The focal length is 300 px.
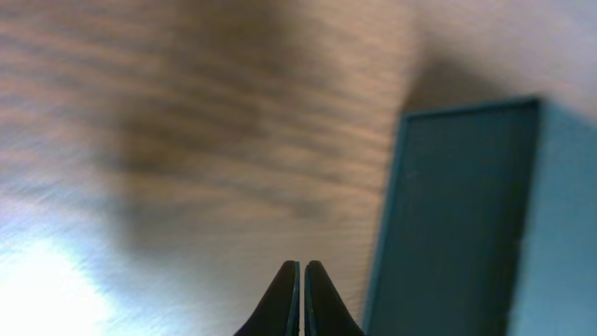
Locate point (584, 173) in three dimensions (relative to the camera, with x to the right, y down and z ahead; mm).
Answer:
(130, 2, 137)

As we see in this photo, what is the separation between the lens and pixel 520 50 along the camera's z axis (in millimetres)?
257

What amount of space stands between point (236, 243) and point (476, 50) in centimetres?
22.2

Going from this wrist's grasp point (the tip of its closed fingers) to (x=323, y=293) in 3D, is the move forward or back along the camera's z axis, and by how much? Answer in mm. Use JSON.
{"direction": "back", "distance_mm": 25}

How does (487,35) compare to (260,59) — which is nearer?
(260,59)

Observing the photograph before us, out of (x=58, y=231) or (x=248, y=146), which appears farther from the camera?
(x=248, y=146)

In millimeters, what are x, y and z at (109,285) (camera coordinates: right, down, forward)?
(-80, 49, 125)

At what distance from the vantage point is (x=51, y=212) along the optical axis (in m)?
0.115

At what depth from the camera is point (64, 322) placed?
0.119 m

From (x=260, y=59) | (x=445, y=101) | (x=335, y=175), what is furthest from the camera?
(x=445, y=101)

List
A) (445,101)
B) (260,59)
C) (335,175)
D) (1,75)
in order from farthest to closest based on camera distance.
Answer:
(445,101), (335,175), (260,59), (1,75)

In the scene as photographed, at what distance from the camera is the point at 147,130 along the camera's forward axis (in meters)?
0.128

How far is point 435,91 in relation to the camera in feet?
0.688

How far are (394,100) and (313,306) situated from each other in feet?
0.516

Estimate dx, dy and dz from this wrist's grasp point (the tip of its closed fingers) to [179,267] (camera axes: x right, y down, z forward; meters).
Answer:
(-0.055, 0.011, 0.043)

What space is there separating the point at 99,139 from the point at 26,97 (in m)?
0.026

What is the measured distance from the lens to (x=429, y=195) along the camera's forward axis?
16.4 cm

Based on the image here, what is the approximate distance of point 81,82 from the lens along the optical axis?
11.6cm

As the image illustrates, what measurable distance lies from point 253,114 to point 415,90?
0.376 ft

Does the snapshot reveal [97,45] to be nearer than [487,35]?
Yes

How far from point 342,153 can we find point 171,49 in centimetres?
10.2

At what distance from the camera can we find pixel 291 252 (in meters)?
0.165

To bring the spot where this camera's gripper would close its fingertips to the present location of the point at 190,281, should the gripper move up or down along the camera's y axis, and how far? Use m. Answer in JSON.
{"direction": "down", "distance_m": 0.019}

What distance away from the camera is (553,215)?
126 millimetres

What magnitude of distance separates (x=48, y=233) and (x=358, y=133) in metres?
0.154

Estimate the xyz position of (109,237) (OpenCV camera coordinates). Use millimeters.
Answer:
(-79, 28, 124)

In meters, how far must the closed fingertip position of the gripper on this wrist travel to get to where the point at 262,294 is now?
0.074
